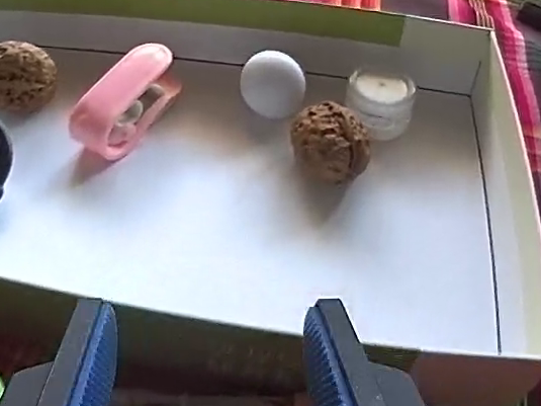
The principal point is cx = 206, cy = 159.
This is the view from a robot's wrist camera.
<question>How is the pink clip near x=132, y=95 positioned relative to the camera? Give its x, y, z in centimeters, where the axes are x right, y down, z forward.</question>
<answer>(-2.5, -2.3, 22.2)</answer>
